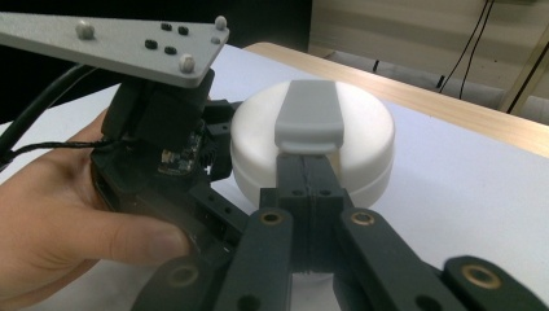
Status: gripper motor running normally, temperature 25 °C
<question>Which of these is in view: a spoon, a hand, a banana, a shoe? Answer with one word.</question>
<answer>Hand</answer>
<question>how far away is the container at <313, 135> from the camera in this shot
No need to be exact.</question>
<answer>~92 mm.</answer>
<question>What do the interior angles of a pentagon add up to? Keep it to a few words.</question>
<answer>540 degrees</answer>
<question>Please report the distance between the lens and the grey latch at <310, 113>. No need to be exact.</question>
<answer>~101 mm.</answer>
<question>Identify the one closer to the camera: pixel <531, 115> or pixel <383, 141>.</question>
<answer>Pixel <383, 141>.</answer>
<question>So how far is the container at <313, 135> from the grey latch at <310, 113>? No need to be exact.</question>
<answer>~12 mm.</answer>
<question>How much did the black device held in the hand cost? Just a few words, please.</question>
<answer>Can't tell from a photo</answer>
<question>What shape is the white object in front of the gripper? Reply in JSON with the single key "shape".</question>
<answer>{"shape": "round"}</answer>
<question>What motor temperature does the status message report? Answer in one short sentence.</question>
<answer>The motor temperature is 25 °C.</answer>
